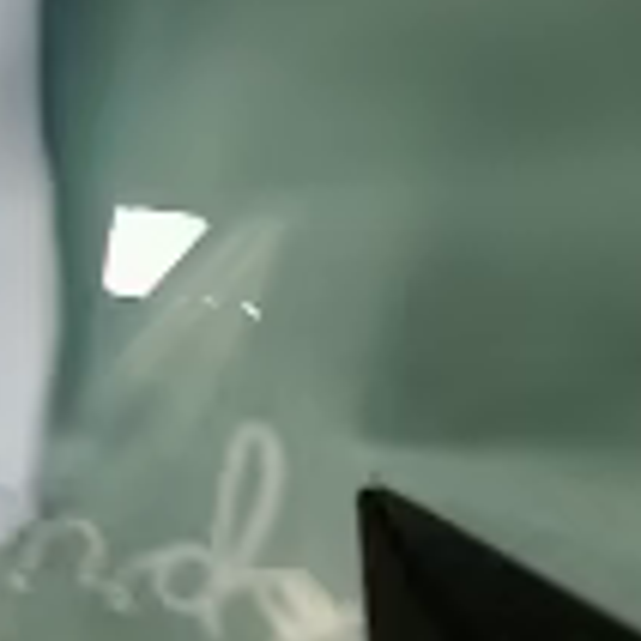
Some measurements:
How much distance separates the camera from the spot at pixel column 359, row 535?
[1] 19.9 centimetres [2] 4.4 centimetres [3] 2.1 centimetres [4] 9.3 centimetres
1
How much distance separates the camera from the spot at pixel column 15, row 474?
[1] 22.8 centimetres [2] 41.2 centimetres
1
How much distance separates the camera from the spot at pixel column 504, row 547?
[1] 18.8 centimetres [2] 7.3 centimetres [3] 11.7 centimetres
1
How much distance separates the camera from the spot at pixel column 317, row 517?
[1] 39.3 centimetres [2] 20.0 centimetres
2
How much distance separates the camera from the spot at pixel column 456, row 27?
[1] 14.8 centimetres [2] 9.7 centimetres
1
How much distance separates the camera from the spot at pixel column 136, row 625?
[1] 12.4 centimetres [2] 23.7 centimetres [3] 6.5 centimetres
2
